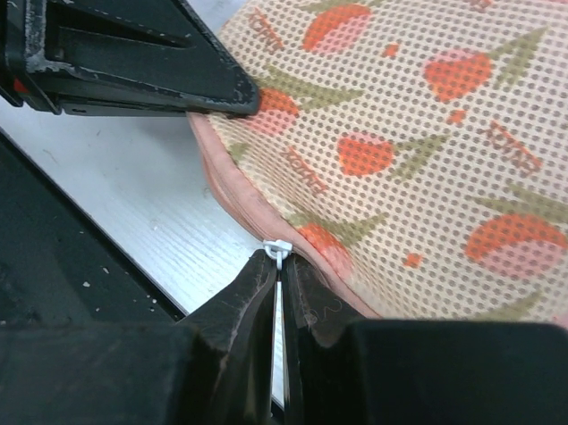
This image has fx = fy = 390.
The spot at pixel (371, 212) is how far from the camera? Give it in cm. No need to be exact.
13 cm

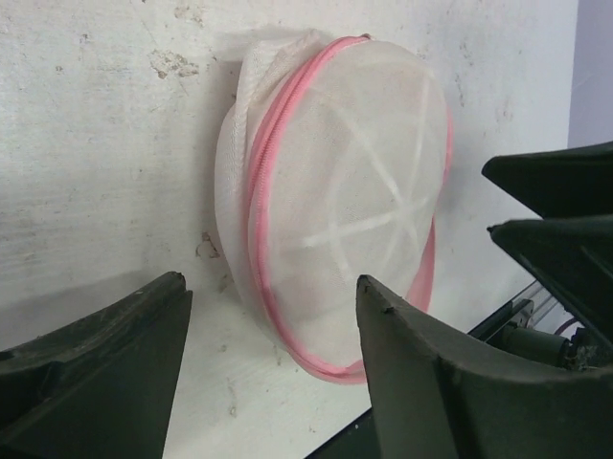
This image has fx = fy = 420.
The spot at pixel (19, 181) is how far from the camera? Give it in cm. No need to be exact.
13 cm

